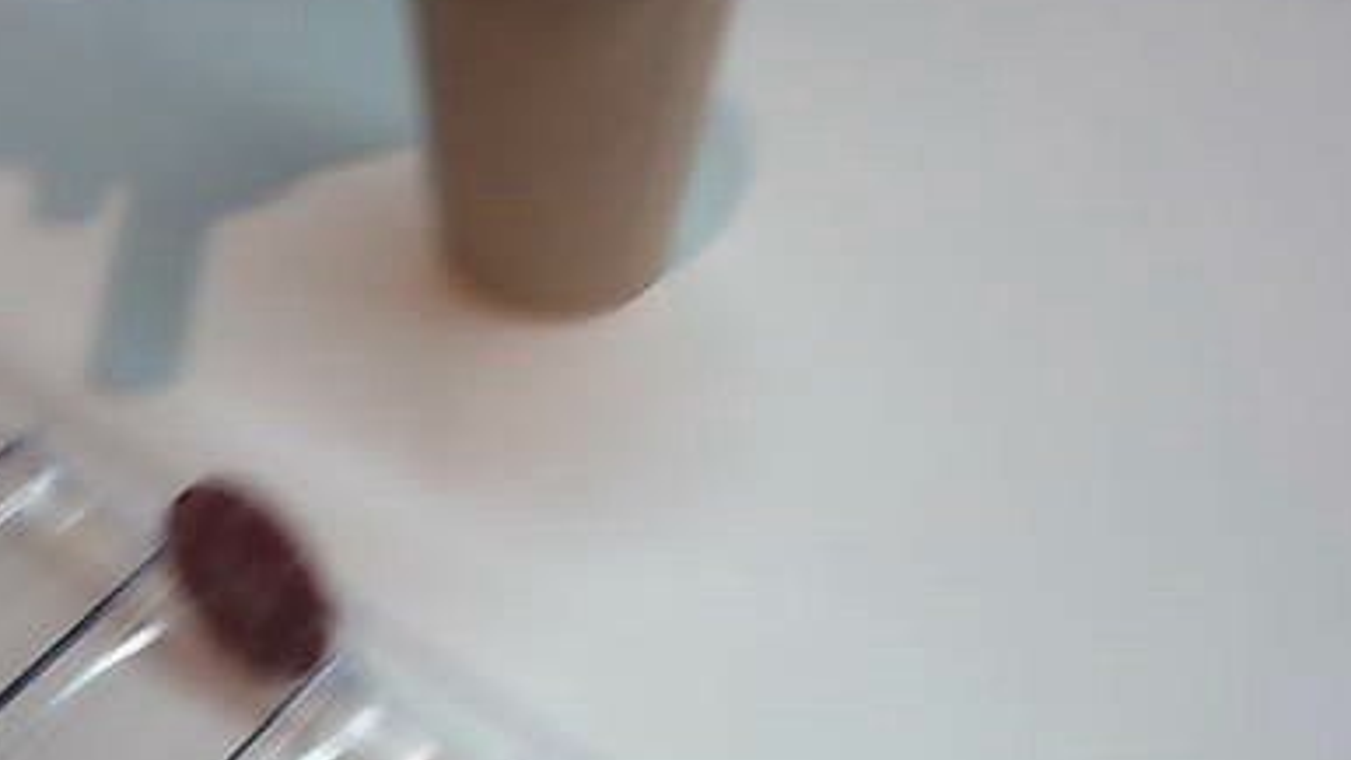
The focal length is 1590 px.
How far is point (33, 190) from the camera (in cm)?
36.0
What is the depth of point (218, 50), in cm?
38.6
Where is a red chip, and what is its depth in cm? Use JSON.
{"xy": [253, 586], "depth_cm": 26.4}
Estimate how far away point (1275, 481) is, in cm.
30.9
